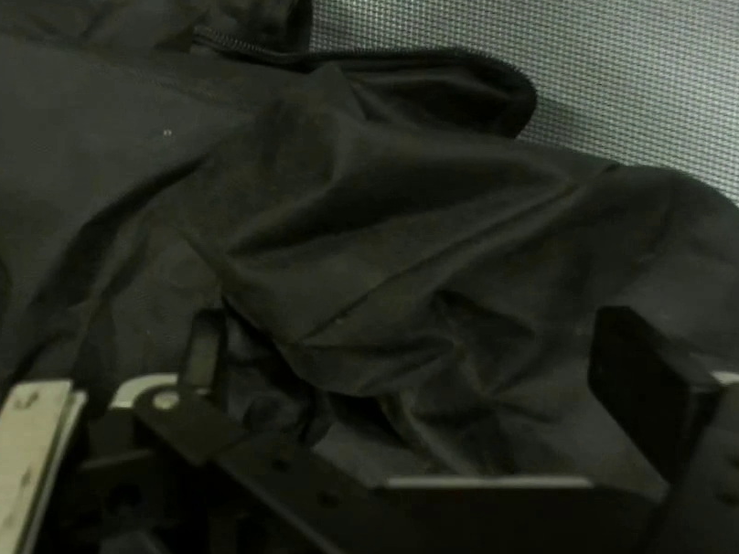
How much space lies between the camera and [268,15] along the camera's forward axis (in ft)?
0.881

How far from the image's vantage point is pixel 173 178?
9.37 inches

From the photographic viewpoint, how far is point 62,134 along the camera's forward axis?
0.772 feet

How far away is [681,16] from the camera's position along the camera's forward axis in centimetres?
29.0

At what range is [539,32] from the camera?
0.292 m

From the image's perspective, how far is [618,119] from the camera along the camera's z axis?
0.958 ft

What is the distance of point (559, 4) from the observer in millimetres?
292

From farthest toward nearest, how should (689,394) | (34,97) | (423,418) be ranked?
1. (34,97)
2. (423,418)
3. (689,394)

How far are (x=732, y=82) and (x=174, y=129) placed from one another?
8.85 inches

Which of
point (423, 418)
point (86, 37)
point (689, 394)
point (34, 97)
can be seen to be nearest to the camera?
point (689, 394)

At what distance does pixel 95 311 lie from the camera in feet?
0.818

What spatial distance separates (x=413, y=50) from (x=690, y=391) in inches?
7.31

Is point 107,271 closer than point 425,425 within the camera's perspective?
No

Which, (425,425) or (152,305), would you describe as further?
(152,305)

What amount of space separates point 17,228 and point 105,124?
5.2 centimetres

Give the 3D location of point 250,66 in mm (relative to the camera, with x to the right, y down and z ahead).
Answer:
(-45, -80, 248)

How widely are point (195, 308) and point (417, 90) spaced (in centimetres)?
12.0

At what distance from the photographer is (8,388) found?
0.850ft

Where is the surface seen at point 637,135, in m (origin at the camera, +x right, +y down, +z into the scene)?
(0.110, -0.059, 0.292)

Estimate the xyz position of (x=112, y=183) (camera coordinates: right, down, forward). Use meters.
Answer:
(-0.094, -0.034, 0.237)

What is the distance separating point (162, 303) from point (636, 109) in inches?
8.20

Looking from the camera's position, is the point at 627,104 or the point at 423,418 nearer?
the point at 423,418
